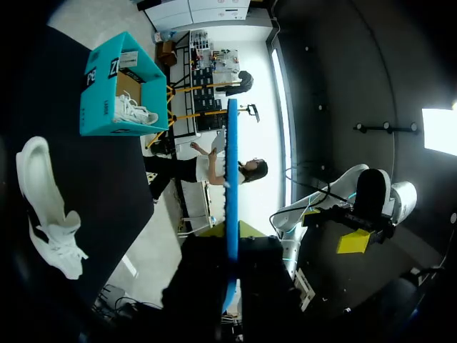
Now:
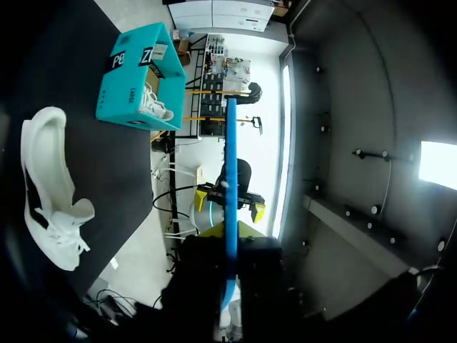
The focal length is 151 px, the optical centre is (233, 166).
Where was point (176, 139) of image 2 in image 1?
[175, 139]
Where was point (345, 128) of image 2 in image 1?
[343, 104]
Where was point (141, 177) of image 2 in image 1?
[137, 183]
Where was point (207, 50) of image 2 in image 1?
[192, 46]
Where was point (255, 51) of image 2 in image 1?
[241, 39]
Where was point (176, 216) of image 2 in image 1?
[186, 215]
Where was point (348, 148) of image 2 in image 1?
[349, 123]
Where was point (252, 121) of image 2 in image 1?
[247, 109]
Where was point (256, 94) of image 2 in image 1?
[247, 82]
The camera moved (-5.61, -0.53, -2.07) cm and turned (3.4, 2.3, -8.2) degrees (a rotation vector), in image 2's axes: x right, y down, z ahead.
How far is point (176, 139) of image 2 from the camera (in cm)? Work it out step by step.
In image 1: (175, 139)
Lens distortion: small
Corrected for the turn = (175, 139) rotated by (-3.4, -2.3, 8.2) degrees = (172, 139)
Disparity in x = 172 - 176 = -4 px, too small to triangulate
Depth: about 305.3 cm
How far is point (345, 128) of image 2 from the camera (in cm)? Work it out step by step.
In image 1: (343, 104)
Lens distortion: too large to triangulate
Depth: about 223.1 cm
